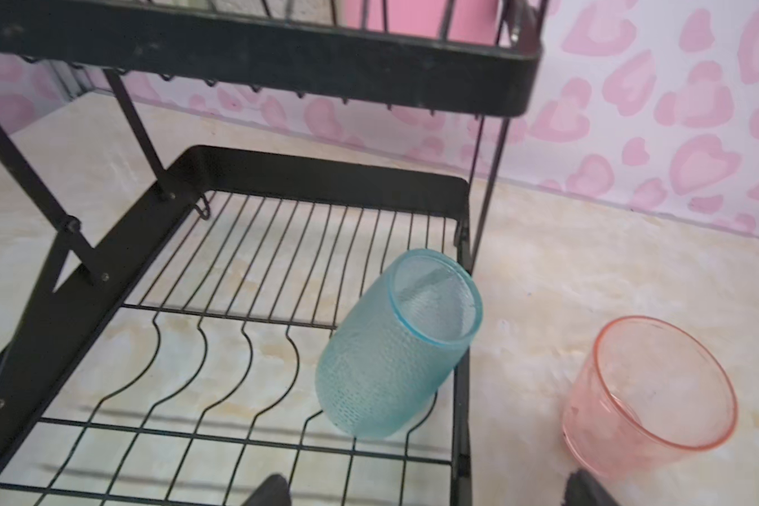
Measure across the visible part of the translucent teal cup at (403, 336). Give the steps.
True size: about 12.7 cm
Endpoints: (337, 426), (458, 264)
Apparent size = sqrt((458 - 337)^2 + (426 - 264)^2) = 202 px
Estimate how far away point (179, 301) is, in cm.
33.6
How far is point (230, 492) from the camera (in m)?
0.25
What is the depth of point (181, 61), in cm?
11.5
